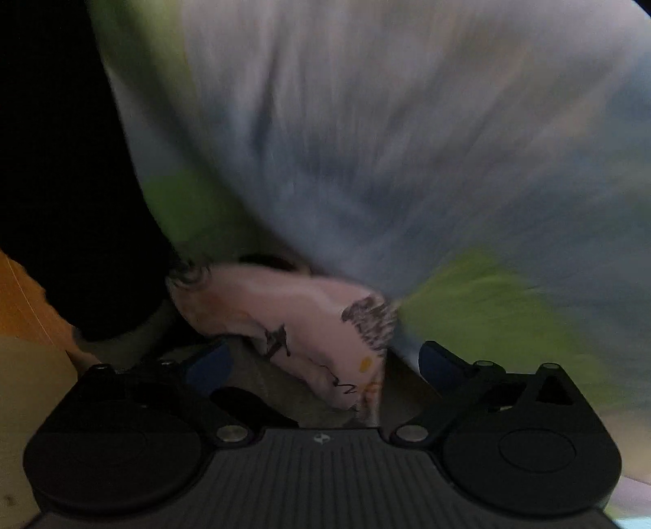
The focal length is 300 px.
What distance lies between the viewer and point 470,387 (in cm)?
7.4

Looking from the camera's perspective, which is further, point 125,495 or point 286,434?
point 286,434

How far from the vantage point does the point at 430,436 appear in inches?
2.18

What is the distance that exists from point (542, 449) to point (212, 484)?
65mm

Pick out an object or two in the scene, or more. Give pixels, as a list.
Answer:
- pink printed garment [301,326]

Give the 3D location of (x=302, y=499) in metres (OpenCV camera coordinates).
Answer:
(-0.003, 0.037, 0.041)

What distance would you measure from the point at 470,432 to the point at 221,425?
0.054 meters

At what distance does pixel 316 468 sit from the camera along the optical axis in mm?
48

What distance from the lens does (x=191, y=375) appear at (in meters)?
0.083

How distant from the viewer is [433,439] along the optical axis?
0.055m

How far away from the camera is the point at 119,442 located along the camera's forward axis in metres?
0.046

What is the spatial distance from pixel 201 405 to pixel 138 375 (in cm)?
2.5

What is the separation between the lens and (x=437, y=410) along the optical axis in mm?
65

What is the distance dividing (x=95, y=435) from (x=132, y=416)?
0.036 feet

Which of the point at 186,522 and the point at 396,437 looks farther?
the point at 396,437

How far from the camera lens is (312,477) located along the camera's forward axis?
46 millimetres

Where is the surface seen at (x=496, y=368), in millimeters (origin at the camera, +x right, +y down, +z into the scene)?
(55, 29, 82)
